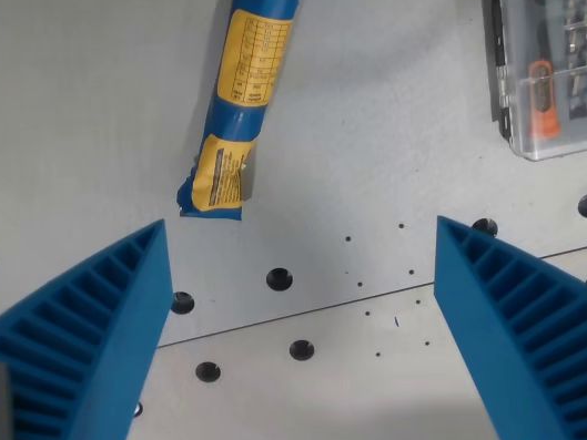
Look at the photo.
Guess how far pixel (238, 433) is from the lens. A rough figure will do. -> Looks like 0.52 m.
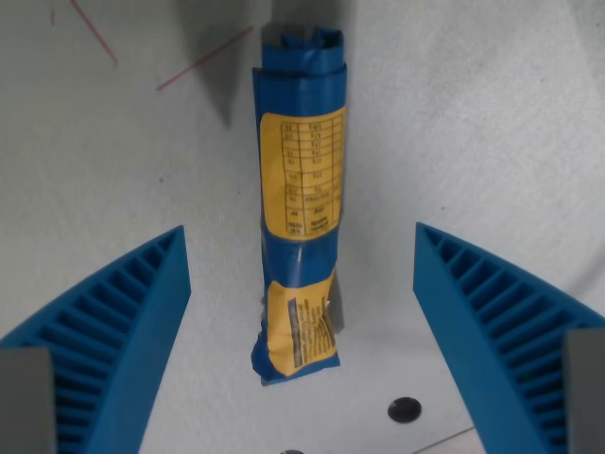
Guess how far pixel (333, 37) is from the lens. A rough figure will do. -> Looks like 0.21 m.
